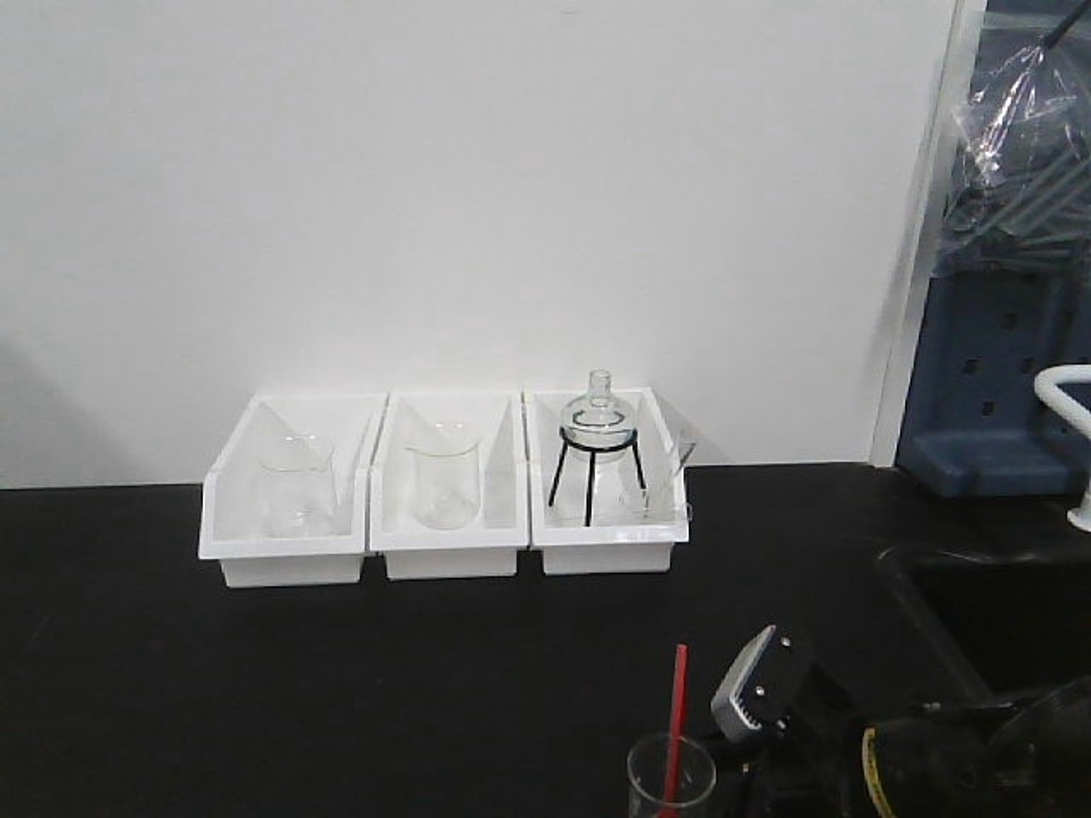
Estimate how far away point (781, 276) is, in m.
0.96
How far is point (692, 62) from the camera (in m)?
0.87
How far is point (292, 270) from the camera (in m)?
0.93
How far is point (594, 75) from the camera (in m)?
0.86
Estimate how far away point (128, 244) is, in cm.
90.9
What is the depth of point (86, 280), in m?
0.92
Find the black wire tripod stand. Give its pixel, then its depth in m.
(595, 447), 0.868 m
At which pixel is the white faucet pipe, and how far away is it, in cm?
(1047, 384), 83.9 cm
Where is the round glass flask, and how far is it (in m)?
(602, 430), 0.902 m
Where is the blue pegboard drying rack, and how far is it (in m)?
(1010, 307), 0.966 m
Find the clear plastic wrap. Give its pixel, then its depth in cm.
(1021, 179), 85.7 cm
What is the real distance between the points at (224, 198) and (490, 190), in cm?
28.5
